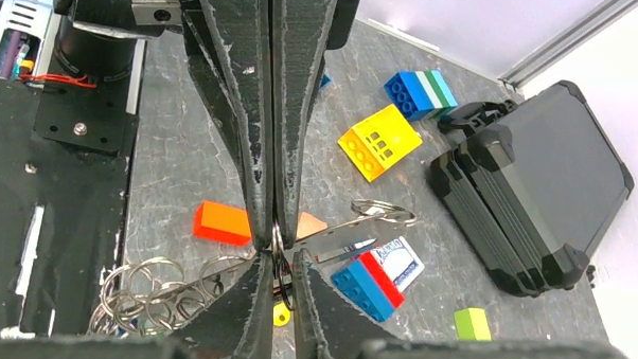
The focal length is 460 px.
How far past the fingertips, in the pointing direction, is the orange block at <219, 219>? Answer in m. Round it.
Answer:
0.17m
Which way is the orange block at <219, 219>, left or right of the gripper jaws?
Answer:
left
